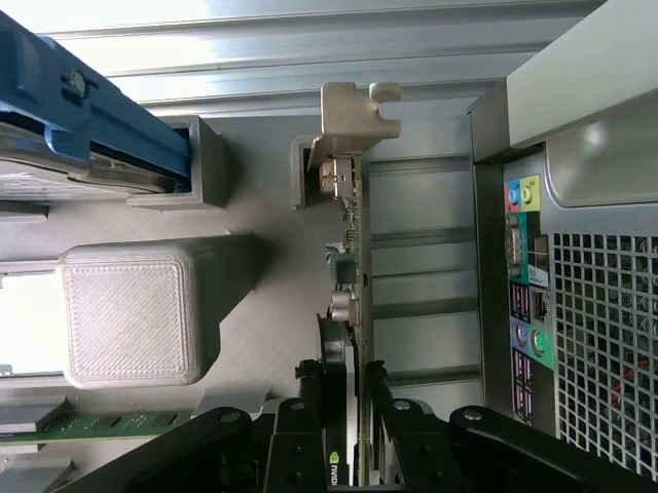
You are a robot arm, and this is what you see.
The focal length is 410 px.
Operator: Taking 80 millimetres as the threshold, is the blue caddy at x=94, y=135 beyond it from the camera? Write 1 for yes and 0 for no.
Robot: 1
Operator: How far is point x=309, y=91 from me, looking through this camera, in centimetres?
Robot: 22.0 centimetres
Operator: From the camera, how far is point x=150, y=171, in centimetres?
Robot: 14.6 centimetres
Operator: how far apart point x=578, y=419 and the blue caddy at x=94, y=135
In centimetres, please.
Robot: 19.5 centimetres
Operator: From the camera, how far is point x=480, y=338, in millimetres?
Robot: 216 millimetres
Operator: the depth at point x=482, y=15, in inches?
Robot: 8.6 inches
